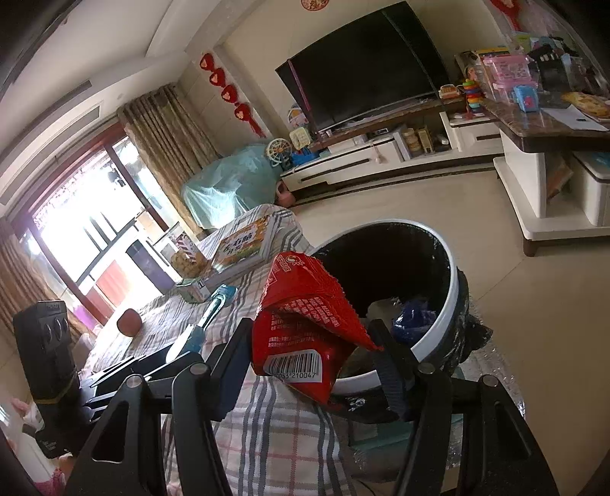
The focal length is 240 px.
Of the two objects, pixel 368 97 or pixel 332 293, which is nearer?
pixel 332 293

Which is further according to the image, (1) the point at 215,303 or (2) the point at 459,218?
(2) the point at 459,218

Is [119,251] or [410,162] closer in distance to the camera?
[410,162]

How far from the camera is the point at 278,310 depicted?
0.325 ft

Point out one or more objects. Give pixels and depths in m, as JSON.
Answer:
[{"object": "red wrapper", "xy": [305, 328], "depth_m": 0.101}]

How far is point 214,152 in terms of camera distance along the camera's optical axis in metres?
2.650

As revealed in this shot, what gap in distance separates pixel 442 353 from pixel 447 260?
0.279 feet

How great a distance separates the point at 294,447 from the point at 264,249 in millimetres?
343

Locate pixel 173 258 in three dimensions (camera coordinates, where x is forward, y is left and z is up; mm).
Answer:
(562, 367, 10)

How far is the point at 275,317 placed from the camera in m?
0.102

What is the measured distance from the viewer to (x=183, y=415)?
5.0 cm

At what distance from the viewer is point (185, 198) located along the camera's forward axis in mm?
2301

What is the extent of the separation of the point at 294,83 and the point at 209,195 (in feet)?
4.294

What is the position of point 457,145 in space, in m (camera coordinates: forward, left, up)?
(1.115, -0.924, 0.719)

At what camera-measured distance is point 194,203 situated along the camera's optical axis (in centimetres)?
228.3

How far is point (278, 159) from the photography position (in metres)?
2.036

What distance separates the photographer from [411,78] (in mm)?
1056

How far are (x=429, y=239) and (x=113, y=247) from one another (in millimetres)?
4155
